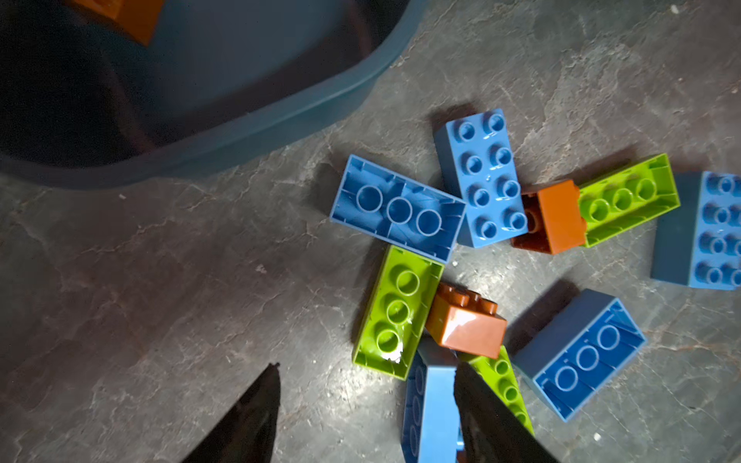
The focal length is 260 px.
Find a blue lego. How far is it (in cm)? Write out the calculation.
Location: (590, 341)
Edge pixels: (536, 393), (624, 307)
Span in the image = √((624 − 536)² + (393 − 307)²) = 123 px
True span ≈ 6.6 cm
Distance = focal length × true span / span in the image = 260 × 6.6 / 123 = 14.0 cm
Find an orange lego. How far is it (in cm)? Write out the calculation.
Location: (467, 326)
Edge pixels: (459, 350), (475, 293)
Span in the image = √((475 − 459)² + (350 − 293)²) = 59 px
True span ≈ 3.1 cm
Distance = focal length × true span / span in the image = 260 × 3.1 / 59 = 13.7 cm
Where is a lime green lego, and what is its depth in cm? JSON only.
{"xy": [402, 296], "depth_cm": 14.7}
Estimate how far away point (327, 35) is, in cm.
14.0
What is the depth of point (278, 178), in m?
0.145
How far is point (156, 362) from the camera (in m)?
0.144
